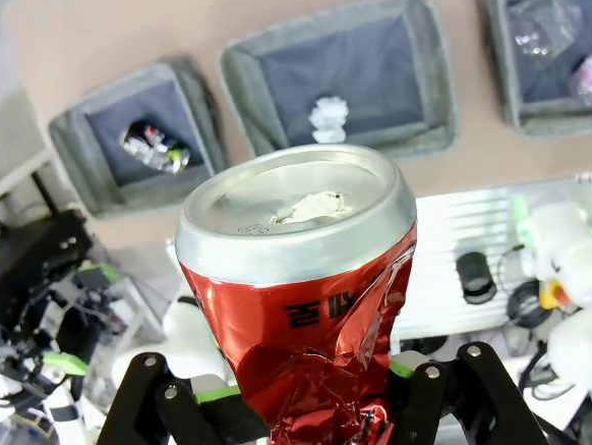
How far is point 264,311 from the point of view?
0.081 metres

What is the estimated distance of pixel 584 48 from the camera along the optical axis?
1.307 ft

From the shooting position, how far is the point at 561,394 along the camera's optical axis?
34.49 inches

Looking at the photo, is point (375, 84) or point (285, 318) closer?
point (285, 318)

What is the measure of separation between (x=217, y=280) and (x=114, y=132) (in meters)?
0.641

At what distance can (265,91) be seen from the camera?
0.531 meters

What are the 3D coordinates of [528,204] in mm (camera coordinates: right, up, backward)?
(507, 44, -708)

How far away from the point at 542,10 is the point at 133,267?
220.7 cm

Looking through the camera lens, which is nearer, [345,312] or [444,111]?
[345,312]

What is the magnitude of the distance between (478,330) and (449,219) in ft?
1.311

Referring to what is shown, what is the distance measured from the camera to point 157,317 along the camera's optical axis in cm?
227.6

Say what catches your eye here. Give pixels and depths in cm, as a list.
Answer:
- can [303,318]: 8.1 cm

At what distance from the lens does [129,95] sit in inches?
22.30

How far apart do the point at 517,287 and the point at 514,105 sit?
598mm

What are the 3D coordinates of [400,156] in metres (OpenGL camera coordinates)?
(0.142, 0.091, -0.493)

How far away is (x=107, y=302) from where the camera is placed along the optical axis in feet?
7.435

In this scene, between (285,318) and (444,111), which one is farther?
(444,111)

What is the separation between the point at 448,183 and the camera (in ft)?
1.888
